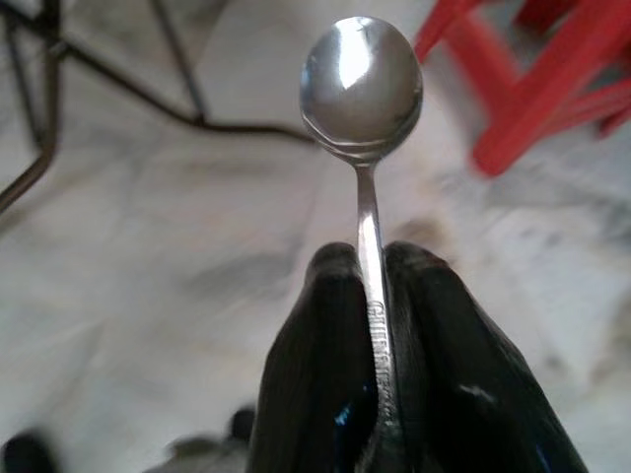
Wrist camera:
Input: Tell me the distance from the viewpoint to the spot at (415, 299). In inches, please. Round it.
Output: 3 in
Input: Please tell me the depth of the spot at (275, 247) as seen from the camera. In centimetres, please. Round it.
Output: 73 cm
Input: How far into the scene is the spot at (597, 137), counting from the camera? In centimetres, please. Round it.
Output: 87 cm
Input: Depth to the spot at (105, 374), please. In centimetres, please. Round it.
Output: 63 cm
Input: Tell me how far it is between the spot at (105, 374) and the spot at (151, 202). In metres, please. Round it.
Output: 0.33 m
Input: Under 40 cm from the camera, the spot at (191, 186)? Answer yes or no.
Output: No
